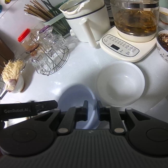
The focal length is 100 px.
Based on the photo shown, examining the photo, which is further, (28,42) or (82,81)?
(28,42)

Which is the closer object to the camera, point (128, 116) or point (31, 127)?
point (31, 127)

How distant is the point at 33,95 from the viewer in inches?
14.78

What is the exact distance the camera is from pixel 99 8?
0.808 feet

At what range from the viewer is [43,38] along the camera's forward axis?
0.31m

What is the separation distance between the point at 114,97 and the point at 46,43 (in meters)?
0.30

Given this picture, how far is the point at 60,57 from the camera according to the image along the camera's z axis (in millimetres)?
377

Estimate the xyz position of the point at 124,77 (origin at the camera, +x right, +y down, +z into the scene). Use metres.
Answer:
(0.116, -0.016, 0.253)

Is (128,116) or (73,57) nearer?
(128,116)

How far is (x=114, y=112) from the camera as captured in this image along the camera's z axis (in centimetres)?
8.6

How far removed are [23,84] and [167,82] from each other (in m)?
0.58

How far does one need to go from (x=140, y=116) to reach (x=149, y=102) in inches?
6.89

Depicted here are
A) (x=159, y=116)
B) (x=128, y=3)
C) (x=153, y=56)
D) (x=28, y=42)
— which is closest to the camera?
(x=128, y=3)

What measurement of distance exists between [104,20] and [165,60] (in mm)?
256

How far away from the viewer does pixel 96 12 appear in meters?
0.25

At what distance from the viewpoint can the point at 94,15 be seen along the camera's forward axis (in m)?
0.26

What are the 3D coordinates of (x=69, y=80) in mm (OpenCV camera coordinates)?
(-51, -13, 331)

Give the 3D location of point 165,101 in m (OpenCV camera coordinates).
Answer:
(0.211, 0.049, 0.181)

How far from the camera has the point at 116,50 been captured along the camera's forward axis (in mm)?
265

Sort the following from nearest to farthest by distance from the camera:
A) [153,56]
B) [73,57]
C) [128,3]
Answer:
[128,3]
[153,56]
[73,57]

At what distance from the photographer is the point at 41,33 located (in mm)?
334

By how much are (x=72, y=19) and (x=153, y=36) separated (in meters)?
0.28

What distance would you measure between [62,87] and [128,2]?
32.9 cm
